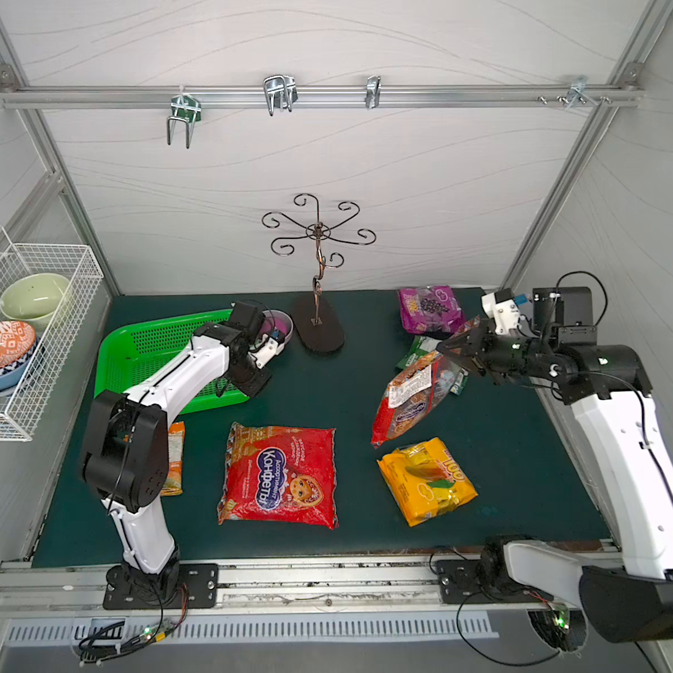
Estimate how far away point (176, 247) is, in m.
1.137
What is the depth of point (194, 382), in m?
0.574
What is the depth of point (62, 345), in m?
0.693
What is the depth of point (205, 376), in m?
0.606
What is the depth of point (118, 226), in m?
1.091
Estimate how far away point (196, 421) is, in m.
0.962
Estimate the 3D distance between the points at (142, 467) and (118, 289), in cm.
87.6
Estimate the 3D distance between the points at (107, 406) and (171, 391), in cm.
7.8
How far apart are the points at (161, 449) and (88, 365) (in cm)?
74.5
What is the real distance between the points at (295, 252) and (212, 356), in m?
0.338
